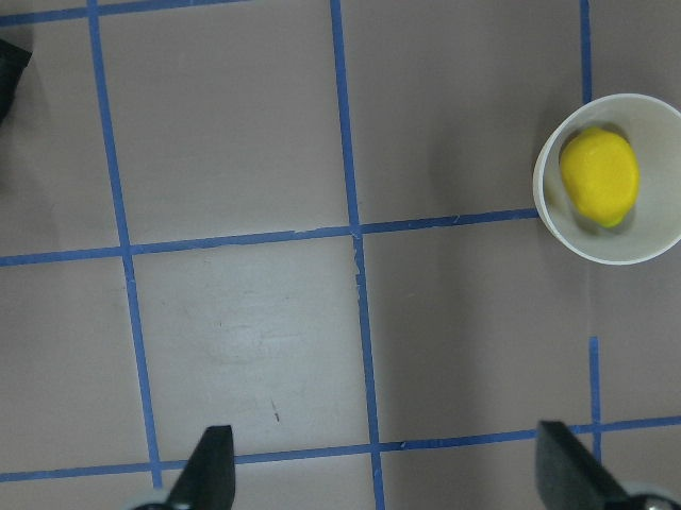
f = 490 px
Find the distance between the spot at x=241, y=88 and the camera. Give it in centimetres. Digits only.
48.8
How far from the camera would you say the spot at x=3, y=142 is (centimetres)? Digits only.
49.3
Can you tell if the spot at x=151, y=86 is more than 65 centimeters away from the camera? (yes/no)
no
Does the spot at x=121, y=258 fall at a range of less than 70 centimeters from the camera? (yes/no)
yes
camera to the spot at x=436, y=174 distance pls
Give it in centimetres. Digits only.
49.8
